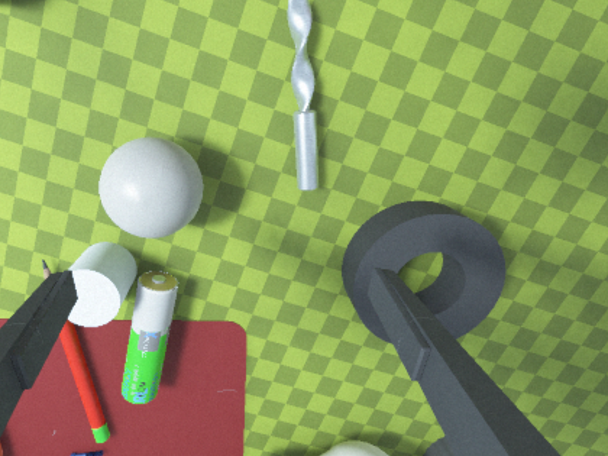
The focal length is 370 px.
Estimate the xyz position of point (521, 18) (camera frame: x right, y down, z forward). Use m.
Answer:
(0.084, -0.084, 0.162)

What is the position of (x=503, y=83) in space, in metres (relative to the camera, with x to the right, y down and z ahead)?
(0.081, -0.061, 0.170)

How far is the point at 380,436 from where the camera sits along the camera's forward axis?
235mm

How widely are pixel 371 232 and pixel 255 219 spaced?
5.2cm

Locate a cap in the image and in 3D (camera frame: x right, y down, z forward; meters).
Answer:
[102,283], at (-0.083, 0.023, 0.141)

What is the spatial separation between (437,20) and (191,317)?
0.172 metres

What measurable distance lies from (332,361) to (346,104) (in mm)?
133

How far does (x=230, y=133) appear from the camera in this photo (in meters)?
0.157

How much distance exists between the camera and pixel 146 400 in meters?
0.179

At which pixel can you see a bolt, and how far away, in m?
[84,455], 0.203 m

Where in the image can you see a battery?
[148, 336]

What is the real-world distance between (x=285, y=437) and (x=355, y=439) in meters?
0.041

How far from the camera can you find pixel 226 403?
20.8cm

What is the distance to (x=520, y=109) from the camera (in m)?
0.176

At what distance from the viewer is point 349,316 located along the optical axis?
20.1cm

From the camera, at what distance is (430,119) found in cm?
17.1

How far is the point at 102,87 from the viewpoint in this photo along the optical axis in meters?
0.140

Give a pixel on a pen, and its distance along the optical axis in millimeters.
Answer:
(83, 377), 180 millimeters

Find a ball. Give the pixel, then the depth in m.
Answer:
(151, 187), 0.121 m
